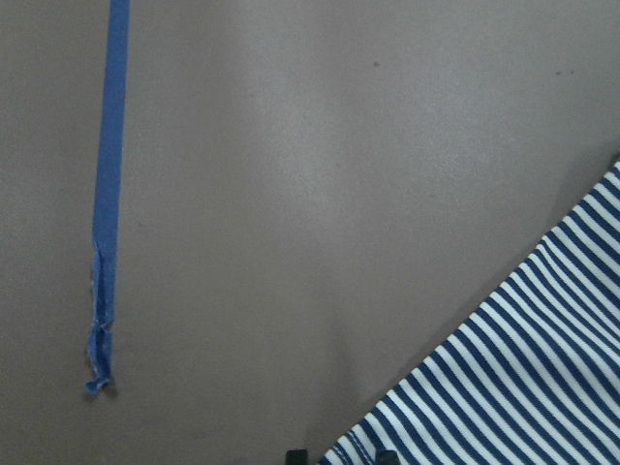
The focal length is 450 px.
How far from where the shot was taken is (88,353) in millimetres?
166

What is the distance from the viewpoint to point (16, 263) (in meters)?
0.176

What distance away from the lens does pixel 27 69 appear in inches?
8.08

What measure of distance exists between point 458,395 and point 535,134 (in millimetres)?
125

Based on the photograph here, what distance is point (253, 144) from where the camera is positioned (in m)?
0.199

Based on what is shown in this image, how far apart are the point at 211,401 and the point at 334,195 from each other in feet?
0.312

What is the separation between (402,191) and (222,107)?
8.9 centimetres

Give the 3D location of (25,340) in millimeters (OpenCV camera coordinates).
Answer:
(-106, 39, 167)

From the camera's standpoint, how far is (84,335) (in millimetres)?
169

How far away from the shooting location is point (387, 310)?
0.179 m

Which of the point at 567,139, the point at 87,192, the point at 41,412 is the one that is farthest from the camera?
the point at 567,139

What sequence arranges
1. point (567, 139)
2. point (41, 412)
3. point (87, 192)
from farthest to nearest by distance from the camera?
1. point (567, 139)
2. point (87, 192)
3. point (41, 412)

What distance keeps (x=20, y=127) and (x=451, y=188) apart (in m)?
0.190

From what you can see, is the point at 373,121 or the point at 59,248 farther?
the point at 373,121

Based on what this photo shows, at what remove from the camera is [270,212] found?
189mm

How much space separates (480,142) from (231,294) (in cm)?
13.0

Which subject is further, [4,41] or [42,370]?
[4,41]

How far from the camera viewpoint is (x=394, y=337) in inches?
6.89

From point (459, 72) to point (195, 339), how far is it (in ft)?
0.567

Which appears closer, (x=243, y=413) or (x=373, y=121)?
(x=243, y=413)

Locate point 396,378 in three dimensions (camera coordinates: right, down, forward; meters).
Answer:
(0.033, 0.054, 0.170)

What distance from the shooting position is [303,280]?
0.180 m

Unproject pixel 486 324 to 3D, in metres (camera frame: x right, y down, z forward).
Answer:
(0.069, 0.035, 0.175)
